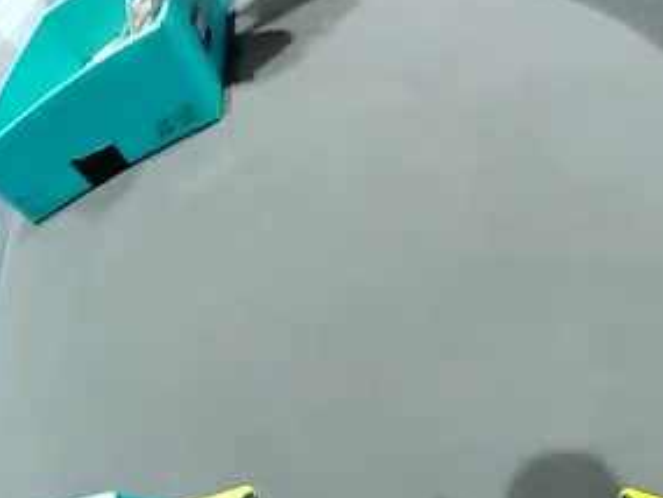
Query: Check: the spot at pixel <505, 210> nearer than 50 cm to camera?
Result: yes
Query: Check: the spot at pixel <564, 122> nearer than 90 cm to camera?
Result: yes
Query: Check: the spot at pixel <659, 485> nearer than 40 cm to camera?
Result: yes
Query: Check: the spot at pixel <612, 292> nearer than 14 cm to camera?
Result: no
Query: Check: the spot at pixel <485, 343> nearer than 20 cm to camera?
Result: no
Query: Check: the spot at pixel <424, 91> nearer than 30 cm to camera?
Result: no
